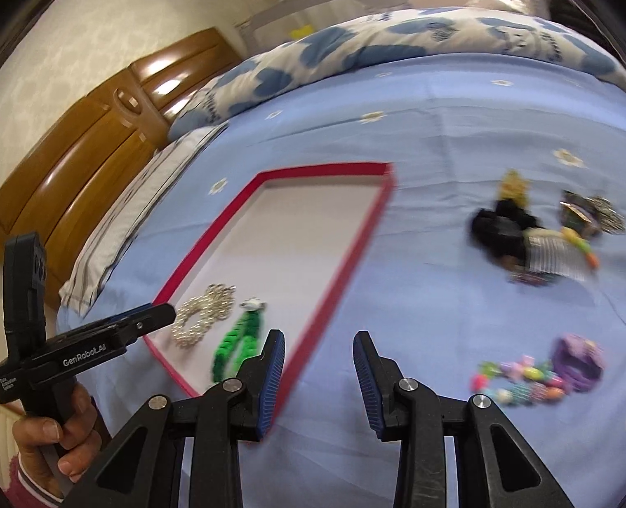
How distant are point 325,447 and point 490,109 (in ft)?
1.617

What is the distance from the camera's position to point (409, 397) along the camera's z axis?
2.63 inches

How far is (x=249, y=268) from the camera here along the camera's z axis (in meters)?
0.273

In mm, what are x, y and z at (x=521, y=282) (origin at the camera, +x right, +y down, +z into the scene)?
(159, 18, 145)

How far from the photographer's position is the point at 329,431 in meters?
0.136

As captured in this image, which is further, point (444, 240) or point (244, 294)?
point (244, 294)

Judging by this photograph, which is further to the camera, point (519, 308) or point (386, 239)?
point (386, 239)

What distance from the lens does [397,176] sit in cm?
27.5

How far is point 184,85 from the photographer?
100.9 cm

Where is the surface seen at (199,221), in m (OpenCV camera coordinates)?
(-0.195, -0.059, 0.408)

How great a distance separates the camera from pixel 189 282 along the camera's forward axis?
0.299m

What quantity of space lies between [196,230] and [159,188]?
1.211 feet

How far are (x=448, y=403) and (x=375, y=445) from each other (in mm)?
84

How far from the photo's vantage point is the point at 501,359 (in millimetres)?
120

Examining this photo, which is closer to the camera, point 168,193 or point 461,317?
point 461,317

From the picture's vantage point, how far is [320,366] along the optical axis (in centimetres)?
17.1

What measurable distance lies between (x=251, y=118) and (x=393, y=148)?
571 millimetres

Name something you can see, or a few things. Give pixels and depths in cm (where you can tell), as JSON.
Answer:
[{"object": "green braided bracelet", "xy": [238, 339]}, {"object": "red-rimmed tray", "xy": [350, 252], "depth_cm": 19.7}, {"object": "wooden headboard", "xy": [82, 162]}, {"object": "purple scrunchie", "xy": [577, 359]}, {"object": "colourful bead string", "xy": [520, 378]}, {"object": "pearl bracelet", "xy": [202, 314]}]
